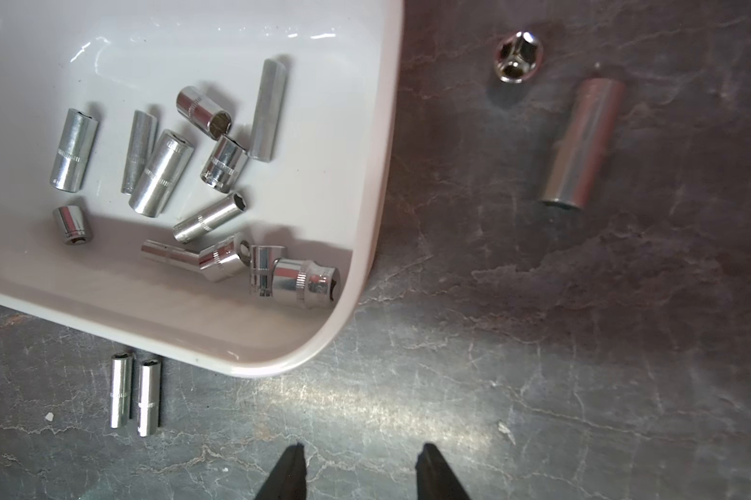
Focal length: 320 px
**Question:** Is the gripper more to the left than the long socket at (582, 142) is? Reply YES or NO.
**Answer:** YES

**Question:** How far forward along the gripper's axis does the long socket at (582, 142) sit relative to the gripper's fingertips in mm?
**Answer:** 78 millimeters

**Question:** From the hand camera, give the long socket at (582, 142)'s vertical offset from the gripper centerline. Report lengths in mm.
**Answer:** Up by 77 millimeters

